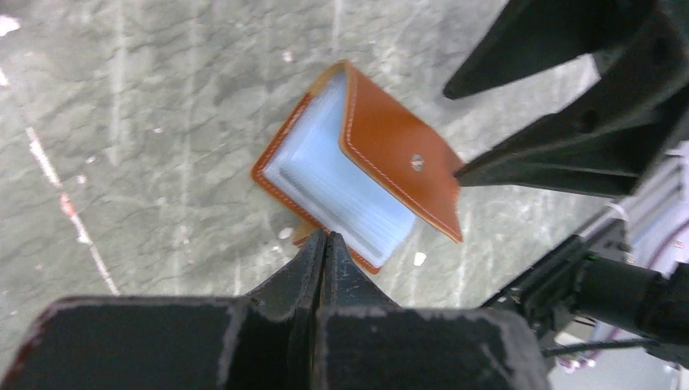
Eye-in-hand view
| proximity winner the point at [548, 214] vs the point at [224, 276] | the point at [224, 276] |
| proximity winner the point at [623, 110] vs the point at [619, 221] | the point at [623, 110] |
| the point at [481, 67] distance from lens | 19.6 centimeters |
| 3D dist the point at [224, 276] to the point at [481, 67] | 18.1 centimeters |
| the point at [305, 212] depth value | 18.6 centimeters |
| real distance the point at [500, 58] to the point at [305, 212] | 13.5 centimeters |
